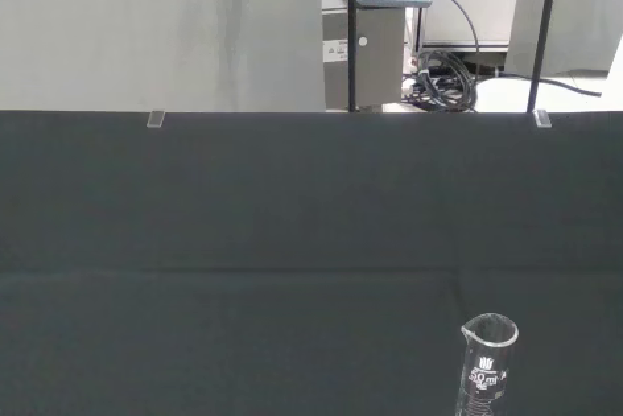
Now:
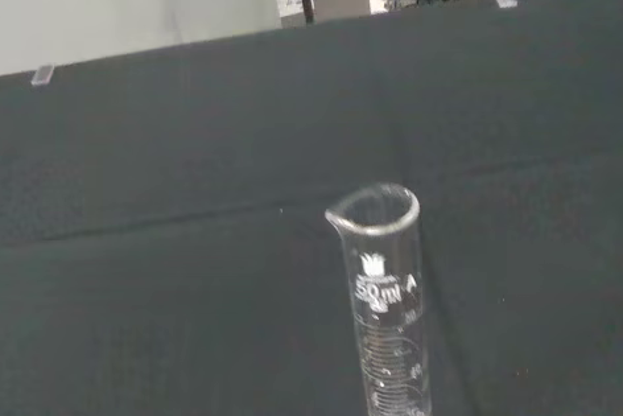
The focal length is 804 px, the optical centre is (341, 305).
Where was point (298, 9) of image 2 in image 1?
[339, 59]
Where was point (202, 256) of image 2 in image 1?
[297, 303]
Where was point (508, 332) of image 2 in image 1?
[528, 400]
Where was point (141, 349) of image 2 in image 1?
[254, 370]
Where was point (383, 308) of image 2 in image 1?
[484, 387]
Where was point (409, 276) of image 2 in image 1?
[503, 371]
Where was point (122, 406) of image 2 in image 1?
[241, 412]
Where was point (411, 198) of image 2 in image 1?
[513, 327]
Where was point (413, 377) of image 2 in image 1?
out of view
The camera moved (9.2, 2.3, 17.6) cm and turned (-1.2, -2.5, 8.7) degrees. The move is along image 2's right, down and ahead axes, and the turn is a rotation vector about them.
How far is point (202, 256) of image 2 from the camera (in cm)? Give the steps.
In image 1: (297, 303)
Lens distortion: small
Corrected for the turn = (297, 303) rotated by (1.2, 2.5, -8.7) degrees = (331, 290)
Disparity in x = 331 − 202 = 129 px
Pixels from centre = 331 − 341 = -10 px
Depth = (focal length × move right − pixels from centre × move ahead) ÷ disparity = (804 × 9.2 − (-10) × 17.6) ÷ 129 = (7396.8 − (-176)) ÷ 129 = 7572.8 ÷ 129 = 58.7 cm
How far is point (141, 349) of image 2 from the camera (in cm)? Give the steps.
In image 1: (254, 370)
Lens distortion: small
Corrected for the turn = (254, 370) rotated by (1.2, 2.5, -8.7) degrees = (299, 363)
Disparity in x = 299 − 141 = 158 px
Pixels from centre = 299 − 341 = -42 px
Depth = (focal length × move right − pixels from centre × move ahead) ÷ disparity = (804 × 9.2 − (-42) × 17.6) ÷ 158 = (7396.8 − (-739.2)) ÷ 158 = 8136 ÷ 158 = 51.5 cm
